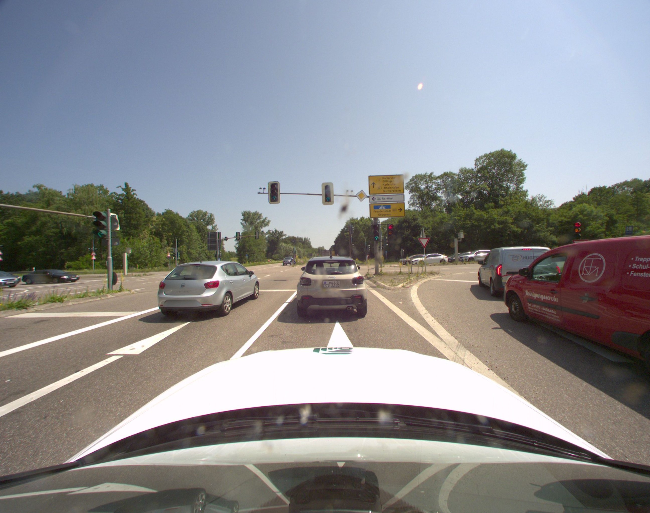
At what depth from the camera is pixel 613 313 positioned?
3.26 metres

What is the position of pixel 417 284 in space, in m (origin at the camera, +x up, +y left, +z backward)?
(-1.46, -4.46, -12.29)

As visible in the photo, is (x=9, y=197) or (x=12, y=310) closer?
(x=12, y=310)

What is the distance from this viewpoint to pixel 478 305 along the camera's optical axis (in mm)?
7283

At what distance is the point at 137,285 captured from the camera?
16.7 metres

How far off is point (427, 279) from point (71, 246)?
3237 inches

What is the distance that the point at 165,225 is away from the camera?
244ft

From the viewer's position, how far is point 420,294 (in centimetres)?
935

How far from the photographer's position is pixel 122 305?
7.96 metres

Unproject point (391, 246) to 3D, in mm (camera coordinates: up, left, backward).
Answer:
(2049, -15128, -59820)

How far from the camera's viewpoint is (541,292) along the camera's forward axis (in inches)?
184

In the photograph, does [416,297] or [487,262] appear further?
[487,262]

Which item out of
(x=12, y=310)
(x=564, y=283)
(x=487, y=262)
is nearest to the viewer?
(x=564, y=283)

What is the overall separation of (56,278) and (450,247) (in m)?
60.2

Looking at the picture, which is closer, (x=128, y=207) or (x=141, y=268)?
(x=141, y=268)

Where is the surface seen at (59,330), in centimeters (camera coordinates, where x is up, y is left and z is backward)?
(-160, 583, -525)

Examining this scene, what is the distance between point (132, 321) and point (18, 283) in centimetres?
2699

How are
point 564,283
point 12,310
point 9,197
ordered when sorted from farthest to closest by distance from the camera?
1. point 9,197
2. point 12,310
3. point 564,283

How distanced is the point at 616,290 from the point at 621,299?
0.12 m

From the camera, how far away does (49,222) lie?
60086mm

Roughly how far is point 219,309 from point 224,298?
0.30 meters

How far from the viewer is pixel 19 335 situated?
4.96 metres

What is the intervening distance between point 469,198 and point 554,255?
63.2 meters
